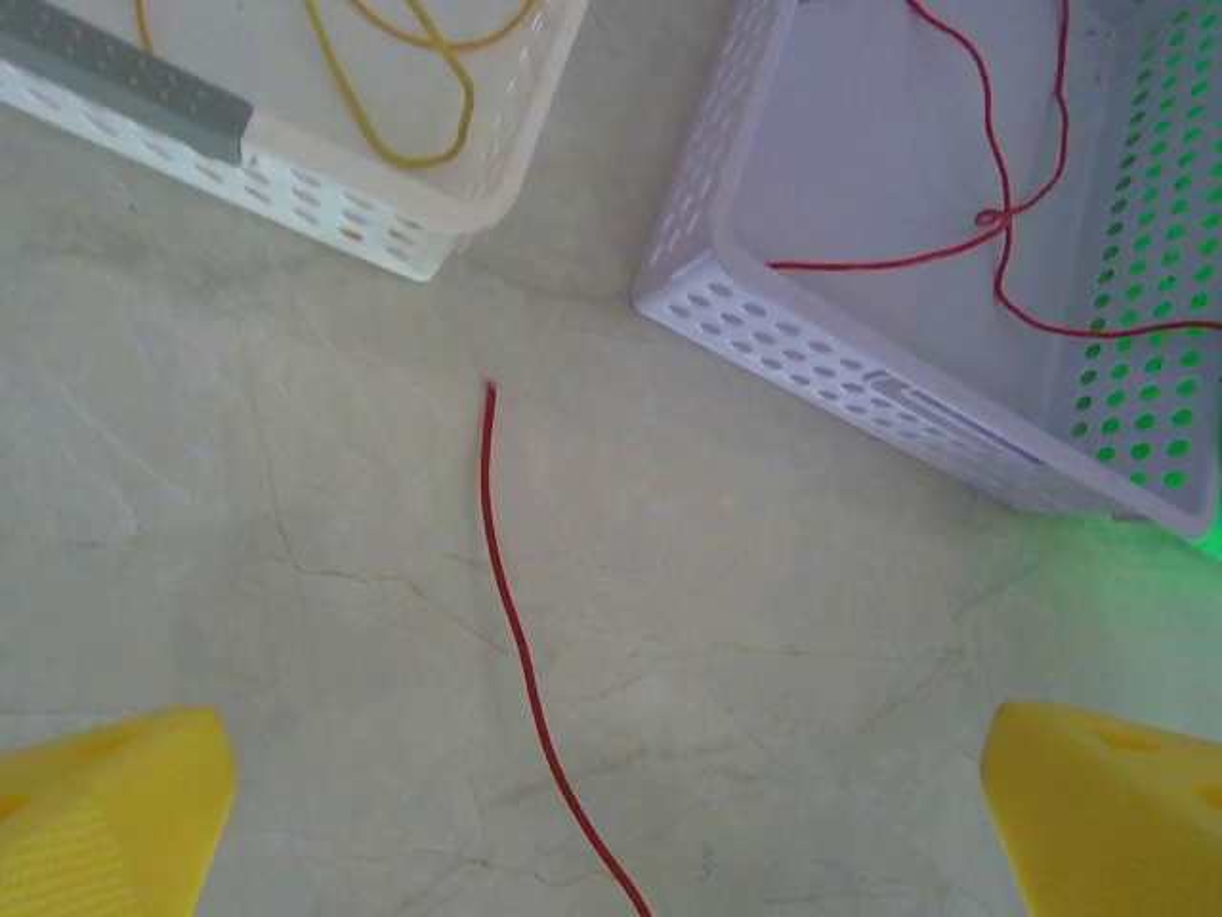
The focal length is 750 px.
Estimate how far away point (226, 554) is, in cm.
23.7
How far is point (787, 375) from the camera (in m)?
0.303
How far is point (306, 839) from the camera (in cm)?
23.8
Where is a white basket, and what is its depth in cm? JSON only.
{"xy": [837, 148], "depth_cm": 35.1}
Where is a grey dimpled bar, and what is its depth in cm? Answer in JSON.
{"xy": [48, 42], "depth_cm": 16.1}
